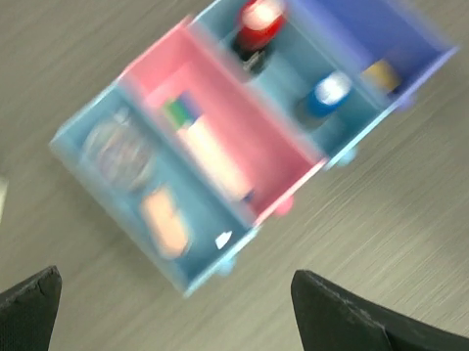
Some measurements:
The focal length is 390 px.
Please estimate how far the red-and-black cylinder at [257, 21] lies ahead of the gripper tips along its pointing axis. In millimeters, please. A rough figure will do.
247 millimeters.
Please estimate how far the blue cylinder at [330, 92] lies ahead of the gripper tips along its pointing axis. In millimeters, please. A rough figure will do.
207 millimeters.
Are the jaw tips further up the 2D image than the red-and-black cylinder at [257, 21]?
No.
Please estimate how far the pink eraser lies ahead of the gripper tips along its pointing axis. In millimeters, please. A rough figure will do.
137 millimeters.
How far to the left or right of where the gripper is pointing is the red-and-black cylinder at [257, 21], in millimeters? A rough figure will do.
Right 61 millimeters.
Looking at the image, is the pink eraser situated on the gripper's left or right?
Left.
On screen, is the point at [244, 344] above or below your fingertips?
Below.
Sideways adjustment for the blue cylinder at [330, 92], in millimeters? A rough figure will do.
Right 122 millimeters.
